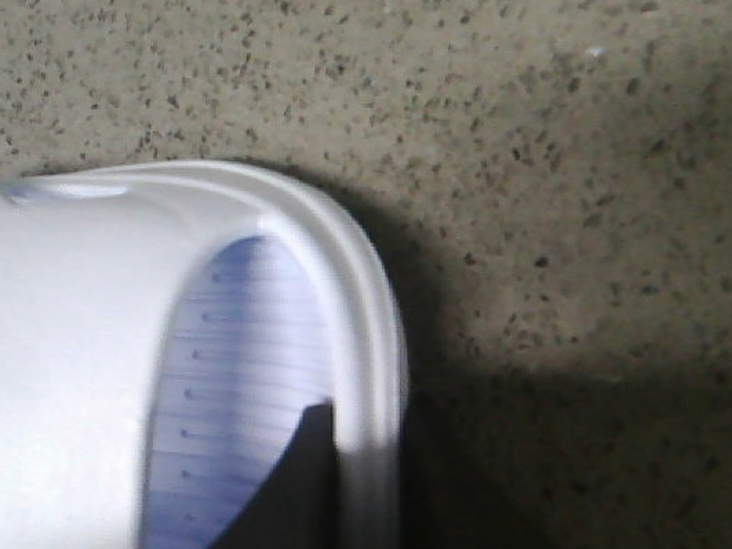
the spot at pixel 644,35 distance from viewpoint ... 12.6 cm
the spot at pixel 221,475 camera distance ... 12.6 cm
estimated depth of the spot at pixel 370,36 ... 15.1 cm
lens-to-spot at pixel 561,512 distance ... 12.2 cm
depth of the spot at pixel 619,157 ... 12.5 cm
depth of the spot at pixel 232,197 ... 13.5 cm
